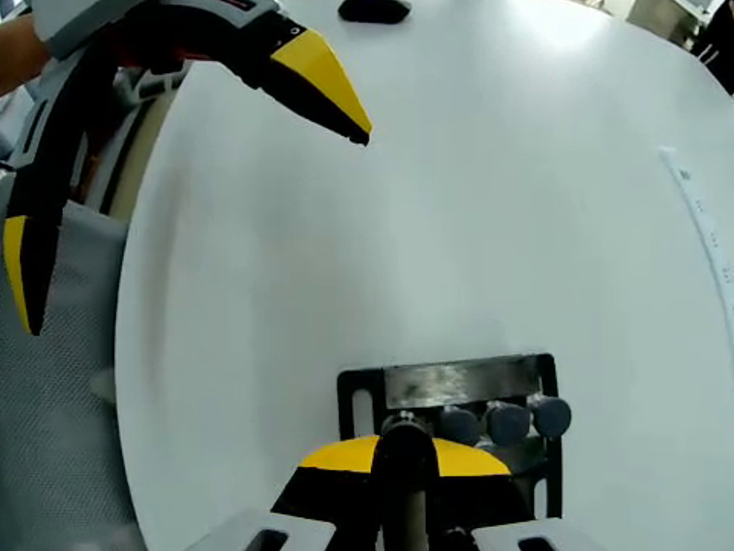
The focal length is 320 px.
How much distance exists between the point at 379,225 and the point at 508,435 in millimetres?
160

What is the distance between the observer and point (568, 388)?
0.577ft

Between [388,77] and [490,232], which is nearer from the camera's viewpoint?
[490,232]

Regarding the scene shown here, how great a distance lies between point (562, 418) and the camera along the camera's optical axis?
113 millimetres

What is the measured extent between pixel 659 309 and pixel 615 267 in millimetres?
58

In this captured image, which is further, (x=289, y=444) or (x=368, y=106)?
(x=368, y=106)

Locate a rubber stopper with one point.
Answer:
[406, 441]

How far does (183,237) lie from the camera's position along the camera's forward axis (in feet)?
0.784

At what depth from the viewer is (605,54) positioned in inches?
12.21

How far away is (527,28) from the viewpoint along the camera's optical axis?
32.7cm

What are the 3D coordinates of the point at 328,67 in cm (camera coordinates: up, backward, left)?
(7.3, -9.6, 1.5)

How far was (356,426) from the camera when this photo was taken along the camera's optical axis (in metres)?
0.179

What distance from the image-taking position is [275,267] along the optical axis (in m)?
0.222

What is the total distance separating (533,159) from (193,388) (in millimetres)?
322

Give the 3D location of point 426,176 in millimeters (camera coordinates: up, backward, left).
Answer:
(76, -238, -45)

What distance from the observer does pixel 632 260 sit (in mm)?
201

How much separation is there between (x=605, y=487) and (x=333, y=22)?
57.9cm

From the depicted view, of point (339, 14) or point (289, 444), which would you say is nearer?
point (289, 444)
